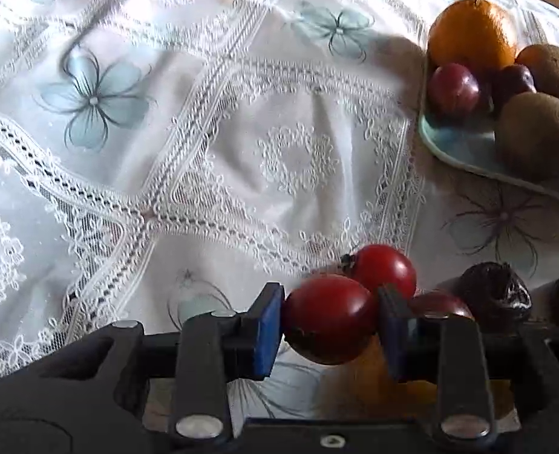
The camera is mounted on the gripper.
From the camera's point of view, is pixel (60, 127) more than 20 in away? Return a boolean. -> False
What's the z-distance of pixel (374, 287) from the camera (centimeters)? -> About 20.7 cm
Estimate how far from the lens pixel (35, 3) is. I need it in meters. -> About 0.300 m
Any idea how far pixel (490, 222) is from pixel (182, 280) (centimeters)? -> About 17.7 cm
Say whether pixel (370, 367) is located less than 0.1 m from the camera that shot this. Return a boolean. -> False
